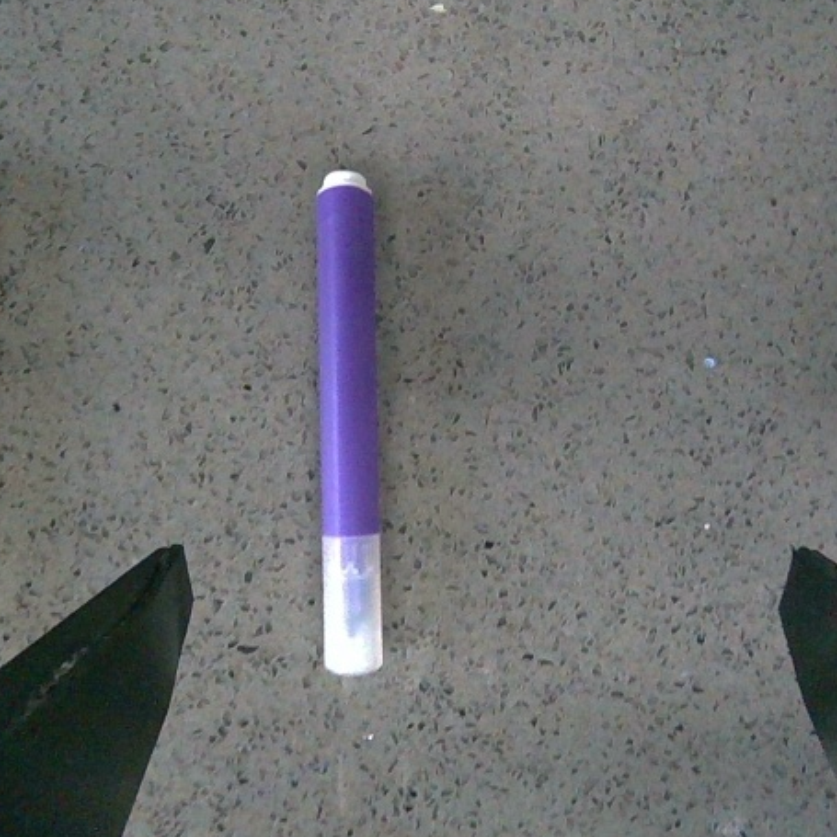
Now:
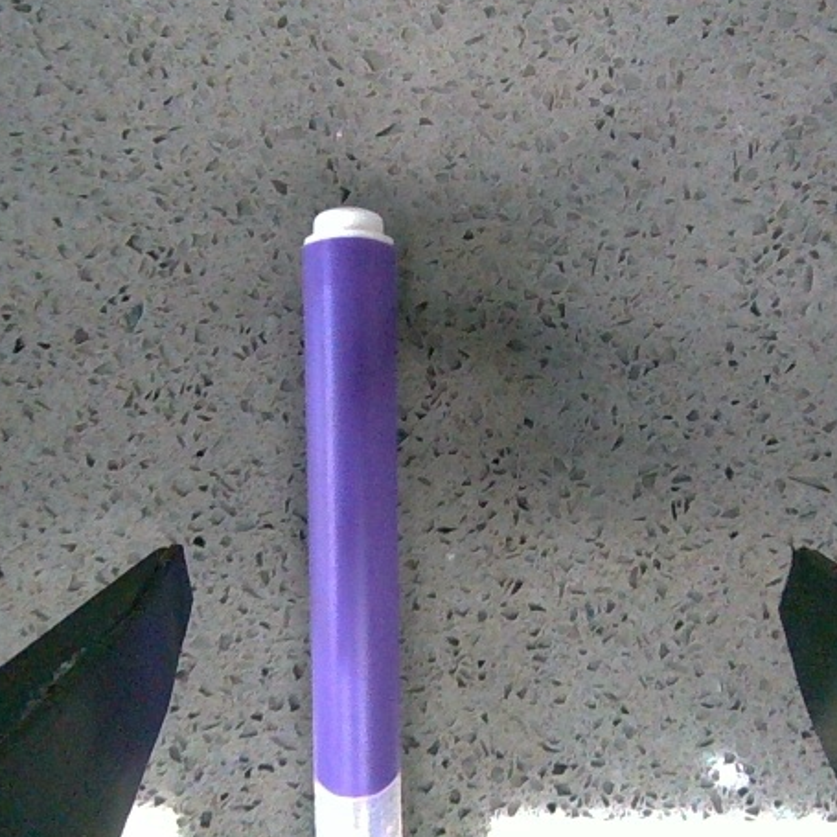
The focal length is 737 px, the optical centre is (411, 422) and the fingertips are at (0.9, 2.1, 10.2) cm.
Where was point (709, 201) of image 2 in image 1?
[574, 172]
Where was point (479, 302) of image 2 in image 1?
[428, 235]
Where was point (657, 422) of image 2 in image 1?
[546, 311]
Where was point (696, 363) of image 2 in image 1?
[570, 273]
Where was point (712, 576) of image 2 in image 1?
[589, 411]
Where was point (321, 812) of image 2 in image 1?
[327, 559]
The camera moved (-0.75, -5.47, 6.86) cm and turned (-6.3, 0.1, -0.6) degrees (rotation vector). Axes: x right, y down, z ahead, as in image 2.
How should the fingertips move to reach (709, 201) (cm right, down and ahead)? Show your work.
Same point in image 1: (574, 172)
Lens distortion: small
Without the rotation = (574, 172) rotated by (6.3, -0.1, 0.6) degrees = (583, 80)
Shift in x = 583 - 709 = -126 px
Pixels from centre = 583 - 411 = 172 px
Depth = (focal length · move right - pixels from centre · move ahead) / shift = (737 · (-0.75) - 172 · 6.86) / (-126) = (-552.75 - 1179.92) / (-126) = -1732.67 / (-126) = 13.8 cm
Right of the camera = (x - centre x) · depth / focal length = (709 - 411) · 13.8 / 737 = 5.6 cm
Down from the camera = (y - centre y) · depth / focal length = (201 - 422) · 13.8 / 737 = -4.1 cm
From the fingertips = (right, down, depth) - fingertips = (5.6, -4.1, 13.8) - (0.9, 2.1, 10.2) = (4.7, -6.2, 3.6) cm
Would closing now pinch that exact spot? no
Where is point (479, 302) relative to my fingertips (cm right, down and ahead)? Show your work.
Same point in image 1: (428, 235)
Lens distortion: small
Without the rotation = (428, 235) rotated by (6.3, -0.1, 0.6) degrees = (430, 146)
Shift in y = 146 - 302 = -156 px
Pixels from centre = 146 - 422 = -276 px
Depth = (focal length · move down - pixels from centre · move ahead) / shift = (737 · (-5.47) - (-276) · 6.86) / (-156) = (-4031.39 - (-1893.36)) / (-156) = -2138.03 / (-156) = 13.7 cm
Right of the camera = (x - centre x) · depth / focal length = (479 - 411) · 13.7 / 737 = 1.3 cm
Down from the camera = (y - centre y) · depth / focal length = (302 - 422) · 13.7 / 737 = -2.2 cm
From the fingertips = (right, down, depth) - fingertips = (1.3, -2.2, 13.7) - (0.9, 2.1, 10.2) = (0.4, -4.3, 3.5) cm
Would closing now pinch that exact spot? no
